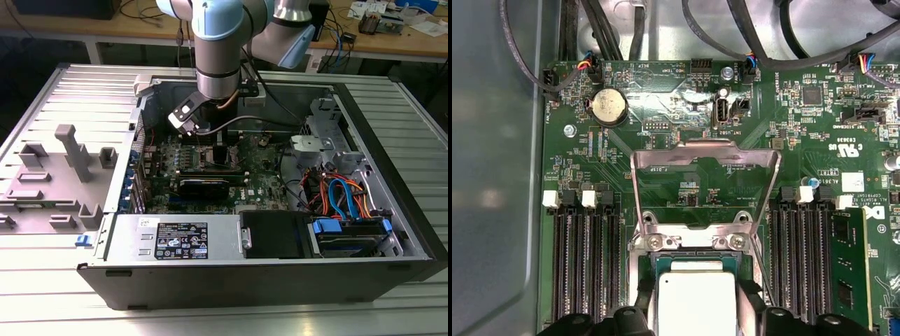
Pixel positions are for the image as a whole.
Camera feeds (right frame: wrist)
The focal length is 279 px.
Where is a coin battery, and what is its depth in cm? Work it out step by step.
Location: (608, 106)
Edges: (599, 90), (617, 125)
Apparent size = √((617 - 599)² + (125 - 90)²) = 39 px
Actual size ≈ 2.3 cm
Depth = focal length · actual size / apparent size = 279 · 2.3 / 39 = 16.5 cm
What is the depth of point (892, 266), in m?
0.160
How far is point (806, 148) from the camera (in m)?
0.166
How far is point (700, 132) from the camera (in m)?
0.166
